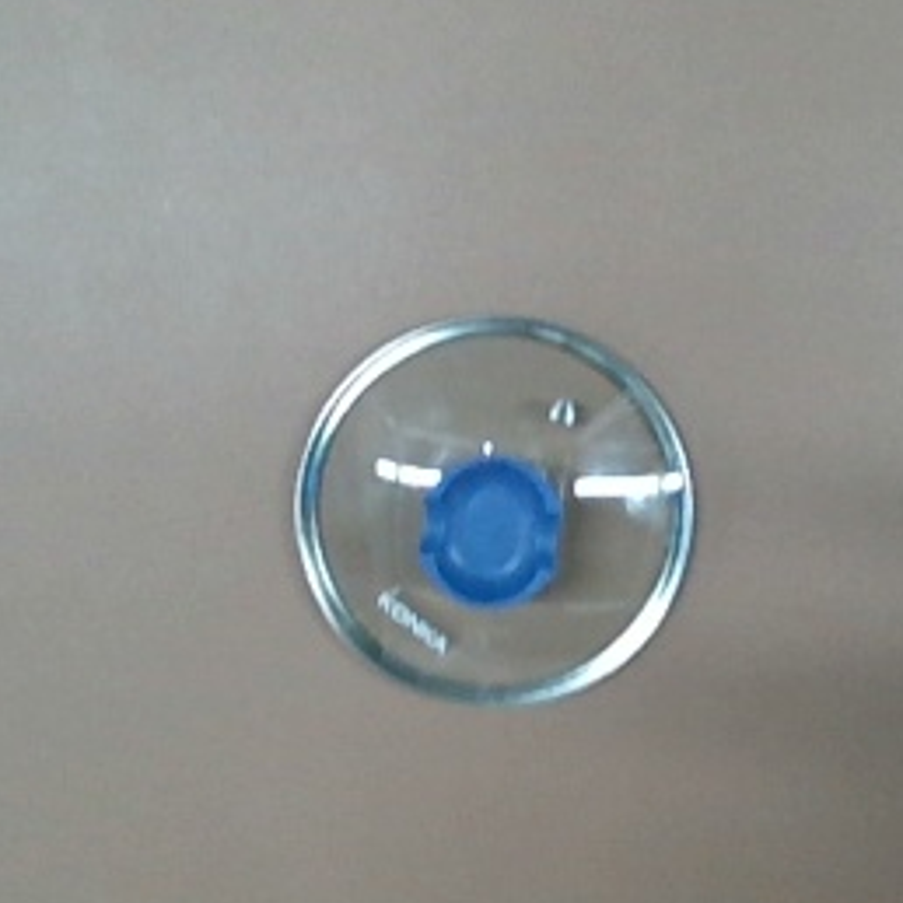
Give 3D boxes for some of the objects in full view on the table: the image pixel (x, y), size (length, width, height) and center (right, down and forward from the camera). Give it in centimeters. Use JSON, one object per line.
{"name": "glass pot lid", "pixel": [491, 509], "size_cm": [16.8, 16.6, 6.2], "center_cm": [1.7, 2.9, 56.7]}

